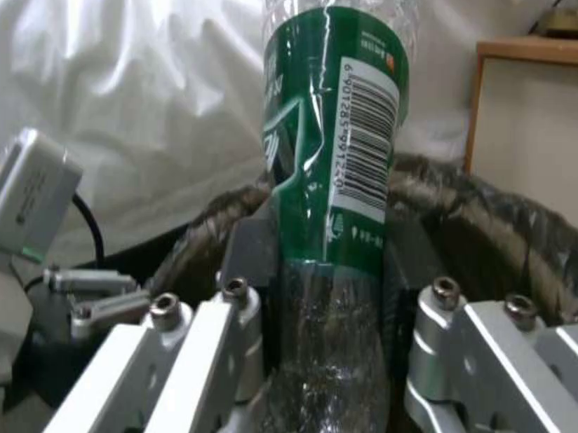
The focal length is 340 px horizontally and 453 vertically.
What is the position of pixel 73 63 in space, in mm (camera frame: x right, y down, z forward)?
(-232, -124, 366)

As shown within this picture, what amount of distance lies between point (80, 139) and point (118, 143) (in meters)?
0.039

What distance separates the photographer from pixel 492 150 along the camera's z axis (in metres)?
0.519

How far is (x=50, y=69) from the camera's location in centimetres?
35.7

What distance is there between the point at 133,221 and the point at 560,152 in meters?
0.529

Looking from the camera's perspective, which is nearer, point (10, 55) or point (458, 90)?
point (10, 55)

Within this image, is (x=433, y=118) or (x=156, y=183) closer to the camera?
(x=156, y=183)

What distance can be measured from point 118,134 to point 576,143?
0.540m

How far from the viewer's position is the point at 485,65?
0.505 meters

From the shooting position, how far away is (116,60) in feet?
1.257

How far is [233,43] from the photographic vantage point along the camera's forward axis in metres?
0.408

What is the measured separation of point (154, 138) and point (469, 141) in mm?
475

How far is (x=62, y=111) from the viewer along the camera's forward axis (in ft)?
1.194

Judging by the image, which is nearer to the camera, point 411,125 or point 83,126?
point 83,126

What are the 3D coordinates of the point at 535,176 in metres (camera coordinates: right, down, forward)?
(0.339, -0.042, 0.459)

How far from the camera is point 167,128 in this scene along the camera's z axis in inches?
15.48

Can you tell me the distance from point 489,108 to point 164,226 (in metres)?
0.485

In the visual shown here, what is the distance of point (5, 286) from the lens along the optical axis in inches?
8.54

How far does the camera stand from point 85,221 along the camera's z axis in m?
0.382

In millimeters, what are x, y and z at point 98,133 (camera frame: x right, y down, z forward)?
(-211, -69, 377)

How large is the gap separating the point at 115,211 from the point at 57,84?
115 millimetres
